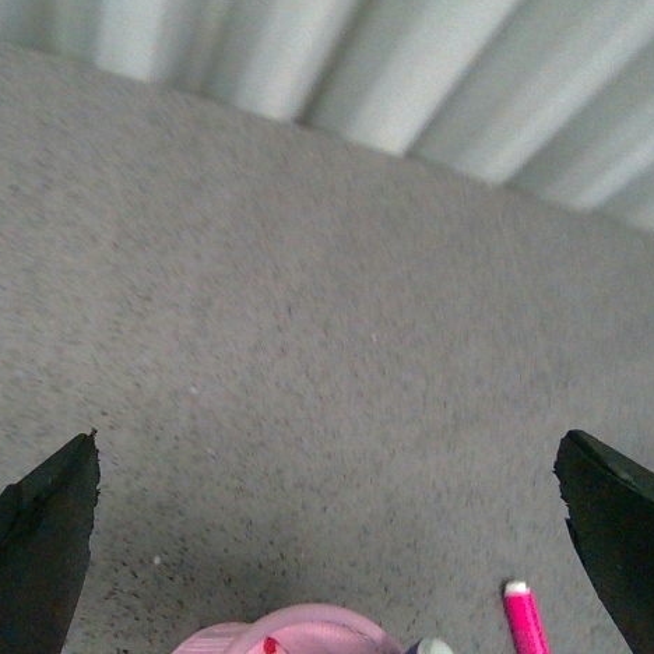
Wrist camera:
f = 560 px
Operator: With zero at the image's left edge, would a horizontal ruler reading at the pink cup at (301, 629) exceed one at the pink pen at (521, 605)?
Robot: No
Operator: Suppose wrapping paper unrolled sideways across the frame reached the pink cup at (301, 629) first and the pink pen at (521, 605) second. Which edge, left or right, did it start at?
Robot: Left
